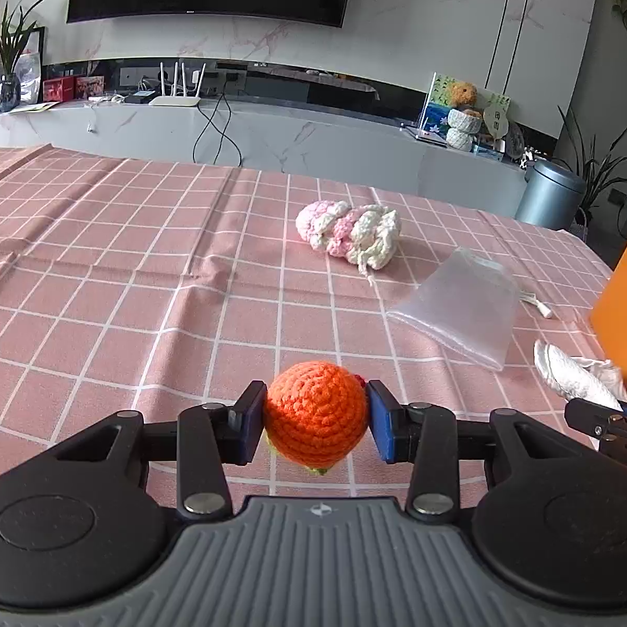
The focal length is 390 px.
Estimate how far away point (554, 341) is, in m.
0.301
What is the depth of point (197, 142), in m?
1.363
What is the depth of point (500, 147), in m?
1.513
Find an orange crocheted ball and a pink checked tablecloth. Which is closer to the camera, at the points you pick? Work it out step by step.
Orange crocheted ball: pixel (316, 413), depth: about 12.2 cm
Pink checked tablecloth: pixel (84, 289), depth: about 25.0 cm
Comparison: 12.2 < 25.0
Closer: orange crocheted ball
